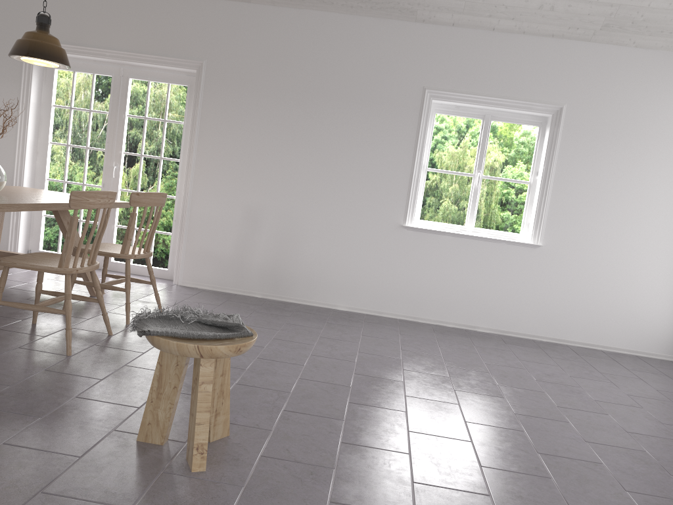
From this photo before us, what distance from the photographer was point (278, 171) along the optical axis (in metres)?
5.35

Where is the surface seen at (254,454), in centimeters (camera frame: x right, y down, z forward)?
(-33, 80, 232)

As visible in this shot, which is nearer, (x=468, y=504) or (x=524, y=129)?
(x=468, y=504)

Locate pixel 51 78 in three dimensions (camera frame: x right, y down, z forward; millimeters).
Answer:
(-2766, -1688, 5658)

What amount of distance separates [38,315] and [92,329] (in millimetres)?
459

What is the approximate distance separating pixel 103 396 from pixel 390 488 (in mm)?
1379

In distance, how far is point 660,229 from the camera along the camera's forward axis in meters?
5.10

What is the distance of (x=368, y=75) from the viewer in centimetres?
520

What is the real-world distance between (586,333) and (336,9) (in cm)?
365

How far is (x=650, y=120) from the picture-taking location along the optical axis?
16.5 feet

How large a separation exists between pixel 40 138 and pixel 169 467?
4.69 m

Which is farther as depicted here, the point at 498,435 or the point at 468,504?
the point at 498,435

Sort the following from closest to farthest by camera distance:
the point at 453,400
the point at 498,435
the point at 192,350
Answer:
the point at 192,350
the point at 498,435
the point at 453,400

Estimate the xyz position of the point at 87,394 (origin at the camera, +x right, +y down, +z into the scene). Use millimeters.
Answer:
(-1145, 653, 2675)

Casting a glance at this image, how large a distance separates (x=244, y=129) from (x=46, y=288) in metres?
2.15

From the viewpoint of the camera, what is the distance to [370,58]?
204 inches

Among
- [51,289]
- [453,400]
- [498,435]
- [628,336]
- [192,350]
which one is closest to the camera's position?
[192,350]

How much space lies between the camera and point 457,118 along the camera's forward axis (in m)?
5.37

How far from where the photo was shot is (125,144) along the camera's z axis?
5.67m

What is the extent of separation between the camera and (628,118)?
16.5 feet

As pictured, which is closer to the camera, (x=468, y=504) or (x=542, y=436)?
(x=468, y=504)

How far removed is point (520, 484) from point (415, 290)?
3016 millimetres

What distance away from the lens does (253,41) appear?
207 inches
